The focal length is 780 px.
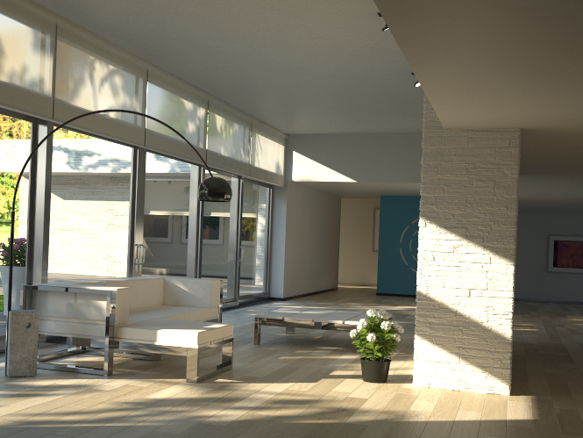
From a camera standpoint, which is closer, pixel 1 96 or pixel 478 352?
pixel 478 352

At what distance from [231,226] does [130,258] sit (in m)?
3.61

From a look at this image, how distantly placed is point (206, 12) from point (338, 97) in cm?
405

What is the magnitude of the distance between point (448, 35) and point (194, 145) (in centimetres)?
708

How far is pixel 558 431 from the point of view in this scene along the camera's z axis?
4.68 m

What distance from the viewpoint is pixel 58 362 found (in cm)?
624

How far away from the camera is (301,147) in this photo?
46.9 ft

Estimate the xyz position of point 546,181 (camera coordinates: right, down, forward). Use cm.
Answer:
(317, -47, 998)

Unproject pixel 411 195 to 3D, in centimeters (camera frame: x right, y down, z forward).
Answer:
(257, -50, 1697)

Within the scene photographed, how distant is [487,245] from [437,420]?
157 centimetres

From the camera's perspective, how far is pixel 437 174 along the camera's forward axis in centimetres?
597

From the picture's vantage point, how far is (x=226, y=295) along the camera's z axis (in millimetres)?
12002

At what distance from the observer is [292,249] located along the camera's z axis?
14.8 metres

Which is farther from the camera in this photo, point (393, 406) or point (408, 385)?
point (408, 385)

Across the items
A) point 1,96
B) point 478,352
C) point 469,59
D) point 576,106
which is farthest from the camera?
point 1,96

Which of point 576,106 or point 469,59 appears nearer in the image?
point 469,59

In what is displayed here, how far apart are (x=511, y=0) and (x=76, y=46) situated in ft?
17.6

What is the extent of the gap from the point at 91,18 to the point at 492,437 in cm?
506

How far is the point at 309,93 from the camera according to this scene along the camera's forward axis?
10.4 metres

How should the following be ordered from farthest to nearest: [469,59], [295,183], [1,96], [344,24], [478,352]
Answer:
[295,183], [344,24], [1,96], [478,352], [469,59]

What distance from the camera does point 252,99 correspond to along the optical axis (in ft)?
36.0

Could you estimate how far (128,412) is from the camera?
15.0 feet

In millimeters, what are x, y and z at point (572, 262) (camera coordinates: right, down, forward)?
(6030, 955, 17248)
